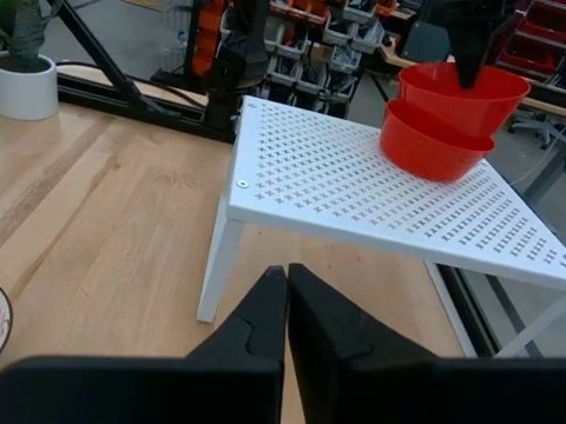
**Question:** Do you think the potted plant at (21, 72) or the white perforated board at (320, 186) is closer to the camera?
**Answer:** Weighing the potted plant at (21, 72) against the white perforated board at (320, 186) for camera distance, the nearer is the white perforated board.

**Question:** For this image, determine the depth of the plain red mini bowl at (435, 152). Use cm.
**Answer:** The depth of the plain red mini bowl at (435, 152) is 37.4 cm.

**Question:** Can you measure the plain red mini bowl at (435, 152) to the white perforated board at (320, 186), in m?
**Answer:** A string stretched from the plain red mini bowl at (435, 152) to the white perforated board at (320, 186) would measure 0.129 m.

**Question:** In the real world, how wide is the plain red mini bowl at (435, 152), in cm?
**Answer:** A grasp on the plain red mini bowl at (435, 152) requires a jaw opening of about 5.7 cm.

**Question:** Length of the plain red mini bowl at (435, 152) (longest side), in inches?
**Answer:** The overall length of the plain red mini bowl at (435, 152) works out to 3.9 in.

